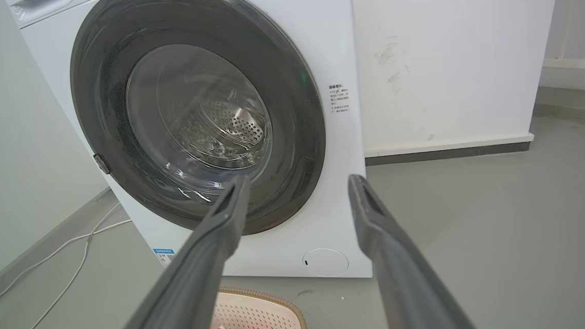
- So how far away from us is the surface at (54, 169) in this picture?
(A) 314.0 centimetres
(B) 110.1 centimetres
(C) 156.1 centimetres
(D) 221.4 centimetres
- (B) 110.1 centimetres
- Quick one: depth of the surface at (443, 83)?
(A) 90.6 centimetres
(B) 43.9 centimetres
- (A) 90.6 centimetres
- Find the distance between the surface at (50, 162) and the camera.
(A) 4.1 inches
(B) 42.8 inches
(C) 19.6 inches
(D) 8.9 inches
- (B) 42.8 inches
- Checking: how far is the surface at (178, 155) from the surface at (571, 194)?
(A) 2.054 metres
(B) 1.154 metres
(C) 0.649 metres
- (B) 1.154 metres
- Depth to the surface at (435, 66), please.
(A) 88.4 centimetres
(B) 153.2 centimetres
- (A) 88.4 centimetres
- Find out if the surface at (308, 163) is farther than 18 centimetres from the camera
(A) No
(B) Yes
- (B) Yes
